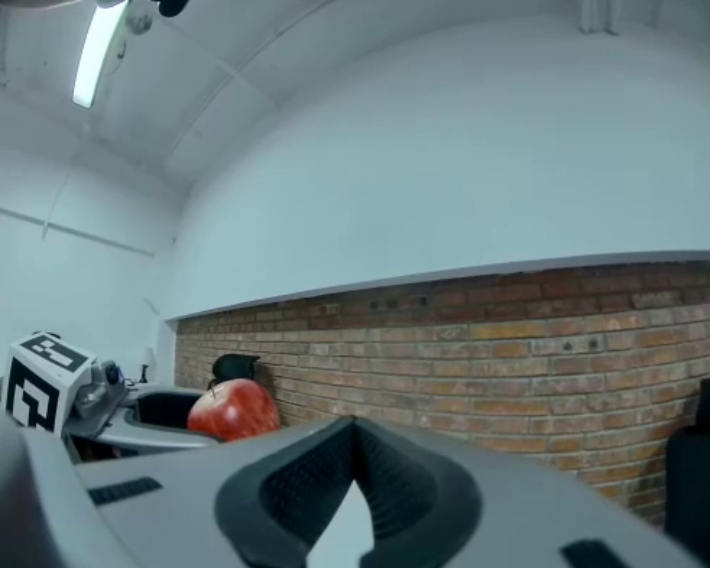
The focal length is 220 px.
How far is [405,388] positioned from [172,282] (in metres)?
2.06

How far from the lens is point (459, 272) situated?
58.0 centimetres

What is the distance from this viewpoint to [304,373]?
0.87 metres

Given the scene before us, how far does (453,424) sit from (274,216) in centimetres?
110.5

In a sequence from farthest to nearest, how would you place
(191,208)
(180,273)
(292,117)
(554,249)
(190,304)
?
(191,208)
(180,273)
(190,304)
(292,117)
(554,249)

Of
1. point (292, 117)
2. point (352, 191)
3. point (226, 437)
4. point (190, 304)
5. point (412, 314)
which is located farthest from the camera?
point (190, 304)

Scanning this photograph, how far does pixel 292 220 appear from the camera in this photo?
914 millimetres

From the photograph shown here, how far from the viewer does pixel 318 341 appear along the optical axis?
876mm

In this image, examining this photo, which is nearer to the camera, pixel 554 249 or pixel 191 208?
pixel 554 249

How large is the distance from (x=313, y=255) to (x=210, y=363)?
1155mm

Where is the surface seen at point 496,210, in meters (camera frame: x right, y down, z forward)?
(0.380, -0.211, 0.523)

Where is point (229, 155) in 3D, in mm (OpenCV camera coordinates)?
(-1071, -1116, 1644)

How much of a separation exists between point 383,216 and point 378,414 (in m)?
0.67

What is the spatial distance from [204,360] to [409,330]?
1465 millimetres

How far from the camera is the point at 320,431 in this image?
0.278 ft

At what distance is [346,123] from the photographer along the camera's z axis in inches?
36.60

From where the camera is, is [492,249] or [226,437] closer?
[226,437]

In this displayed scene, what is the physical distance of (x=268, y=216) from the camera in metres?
1.02

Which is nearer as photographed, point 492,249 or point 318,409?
point 492,249

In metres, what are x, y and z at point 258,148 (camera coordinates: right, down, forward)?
(-0.657, -0.931, 1.340)

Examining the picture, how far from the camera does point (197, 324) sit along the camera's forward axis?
150.8 centimetres

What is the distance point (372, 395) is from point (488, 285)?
53.4 cm

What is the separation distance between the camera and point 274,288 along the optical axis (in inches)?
34.43
